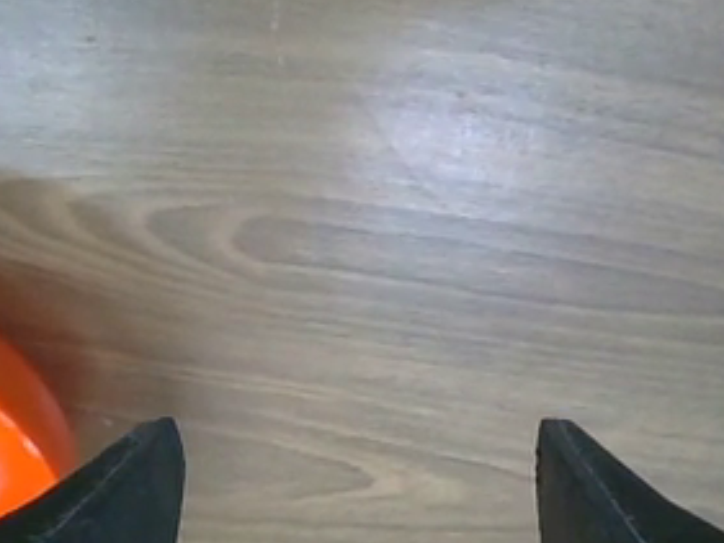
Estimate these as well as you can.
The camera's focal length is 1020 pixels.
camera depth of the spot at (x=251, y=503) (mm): 316
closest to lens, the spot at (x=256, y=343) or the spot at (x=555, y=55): spot at (x=555, y=55)
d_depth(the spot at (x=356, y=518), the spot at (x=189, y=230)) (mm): 42
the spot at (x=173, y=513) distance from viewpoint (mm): 142
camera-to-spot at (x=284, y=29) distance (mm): 251
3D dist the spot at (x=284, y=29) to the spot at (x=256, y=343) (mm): 90
